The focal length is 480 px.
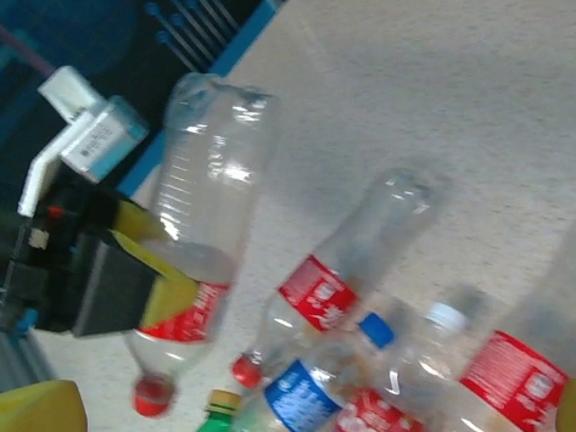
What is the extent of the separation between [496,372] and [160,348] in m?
0.21

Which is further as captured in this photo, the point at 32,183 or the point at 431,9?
the point at 431,9

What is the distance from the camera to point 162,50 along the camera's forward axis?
776mm

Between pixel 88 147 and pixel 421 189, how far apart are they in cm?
32.0

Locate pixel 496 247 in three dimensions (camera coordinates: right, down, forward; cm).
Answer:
(18.0, 2.7, 40.2)

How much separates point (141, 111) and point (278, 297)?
1.611ft

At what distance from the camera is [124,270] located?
0.856 ft

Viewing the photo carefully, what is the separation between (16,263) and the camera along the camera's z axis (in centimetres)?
24.1

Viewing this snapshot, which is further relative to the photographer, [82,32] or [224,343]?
[82,32]

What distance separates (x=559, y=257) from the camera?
1.212 ft

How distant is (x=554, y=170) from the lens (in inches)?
16.06

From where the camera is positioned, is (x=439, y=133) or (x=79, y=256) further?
(x=439, y=133)

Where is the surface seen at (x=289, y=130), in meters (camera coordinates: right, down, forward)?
(0.002, -0.111, 0.629)

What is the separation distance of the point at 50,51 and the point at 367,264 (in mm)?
535

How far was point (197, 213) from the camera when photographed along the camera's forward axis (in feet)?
0.92

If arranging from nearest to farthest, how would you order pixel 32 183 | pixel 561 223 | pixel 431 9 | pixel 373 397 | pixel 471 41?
1. pixel 32 183
2. pixel 373 397
3. pixel 561 223
4. pixel 471 41
5. pixel 431 9

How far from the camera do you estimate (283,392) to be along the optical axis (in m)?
0.38

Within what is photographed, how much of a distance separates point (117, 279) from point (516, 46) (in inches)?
18.32

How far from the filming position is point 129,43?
740mm

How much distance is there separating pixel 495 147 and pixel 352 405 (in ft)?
0.91

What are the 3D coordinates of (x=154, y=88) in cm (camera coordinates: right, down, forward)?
(-21.7, -20.7, 78.9)

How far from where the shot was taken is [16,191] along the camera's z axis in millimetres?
273

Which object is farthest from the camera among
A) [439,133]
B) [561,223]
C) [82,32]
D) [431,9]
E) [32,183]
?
[82,32]
